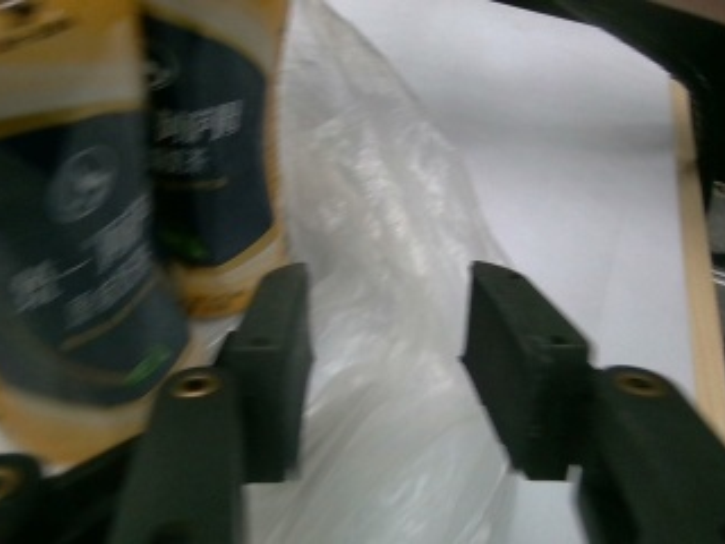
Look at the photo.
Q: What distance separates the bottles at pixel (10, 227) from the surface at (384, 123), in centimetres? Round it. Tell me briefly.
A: The Euclidean distance from the bottles at pixel (10, 227) to the surface at (384, 123) measures 23 centimetres.
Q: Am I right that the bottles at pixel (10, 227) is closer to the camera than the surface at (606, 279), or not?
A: Yep
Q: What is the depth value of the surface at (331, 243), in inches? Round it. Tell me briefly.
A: In camera coordinates, the surface at (331, 243) has a depth of 8 inches.
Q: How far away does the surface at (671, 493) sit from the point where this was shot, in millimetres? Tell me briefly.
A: The camera is separated from the surface at (671, 493) by 53 millimetres.
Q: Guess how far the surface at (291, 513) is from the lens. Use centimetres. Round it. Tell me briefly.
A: Measured from the camera, the surface at (291, 513) is 15 centimetres away.
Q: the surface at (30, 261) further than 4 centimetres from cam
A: Yep
